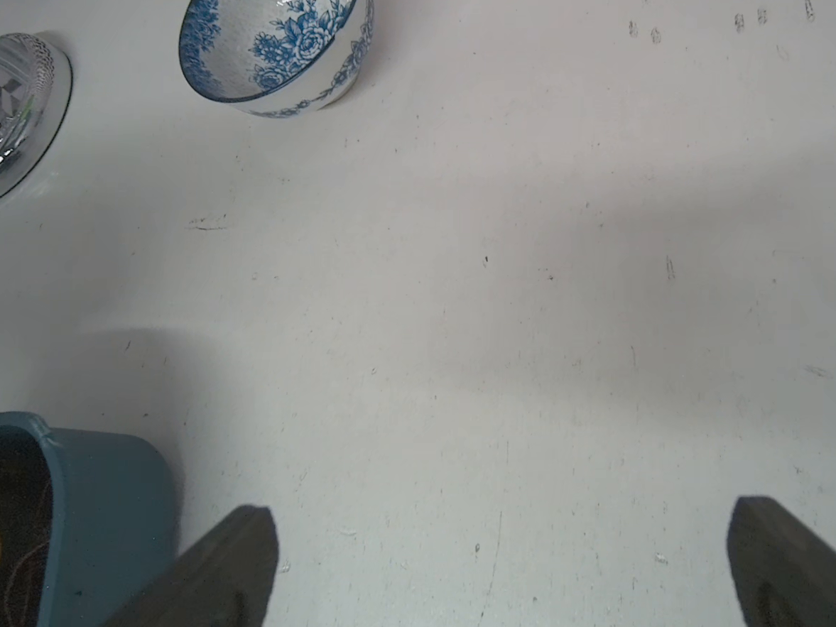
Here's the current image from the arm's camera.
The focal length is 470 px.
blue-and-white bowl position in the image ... [271, 14]
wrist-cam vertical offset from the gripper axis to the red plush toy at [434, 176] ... Can't see any red plush toy
